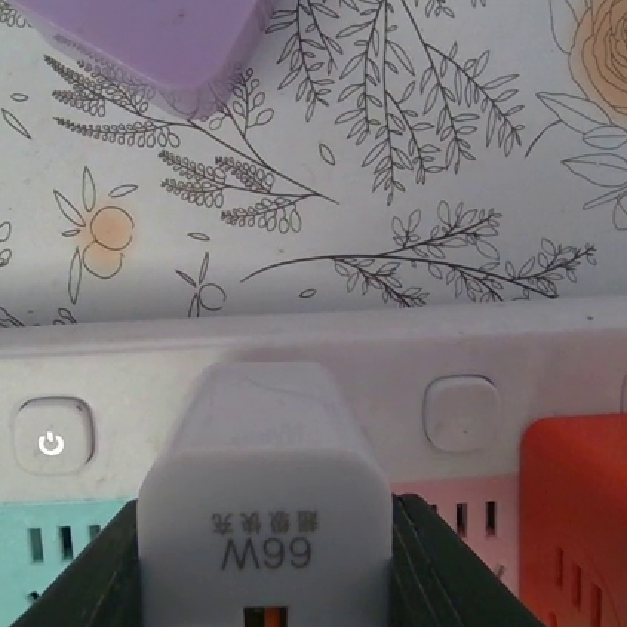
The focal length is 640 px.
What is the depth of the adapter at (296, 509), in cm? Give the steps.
Physical size ≈ 2.9 cm
Opposite edges: (138, 509), (390, 509)
Size in the image = 390 - 138 = 252 px
Distance from the camera = focal length × physical size / size in the image = 640 × 2.9 / 252 = 7.4 cm
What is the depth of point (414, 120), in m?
0.15
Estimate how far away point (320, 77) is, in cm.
15.1
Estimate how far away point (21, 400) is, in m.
0.13
